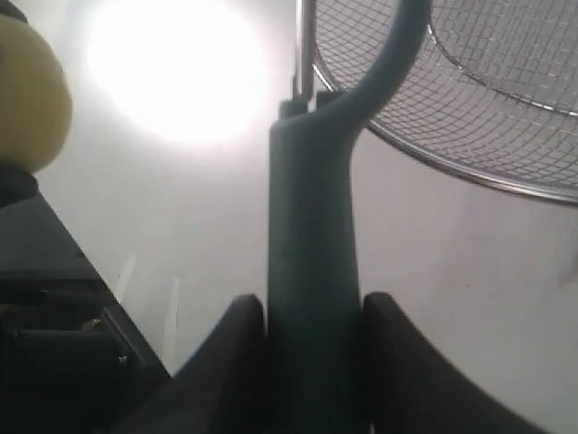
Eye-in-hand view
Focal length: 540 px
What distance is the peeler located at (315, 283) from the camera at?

10.2 cm.

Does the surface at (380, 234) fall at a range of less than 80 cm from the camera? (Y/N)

Y

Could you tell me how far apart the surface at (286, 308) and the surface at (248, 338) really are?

Around 0.9 cm.

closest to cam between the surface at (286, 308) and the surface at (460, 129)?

the surface at (286, 308)

